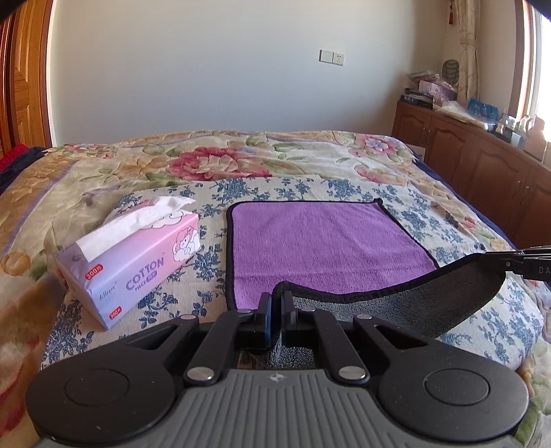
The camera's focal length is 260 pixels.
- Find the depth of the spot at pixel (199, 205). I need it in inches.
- 15.6 inches
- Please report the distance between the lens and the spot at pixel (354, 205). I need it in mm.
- 434 millimeters
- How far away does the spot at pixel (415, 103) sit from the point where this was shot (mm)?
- 1357 millimeters
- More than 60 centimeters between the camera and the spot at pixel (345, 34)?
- yes
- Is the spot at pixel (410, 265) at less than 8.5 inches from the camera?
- no
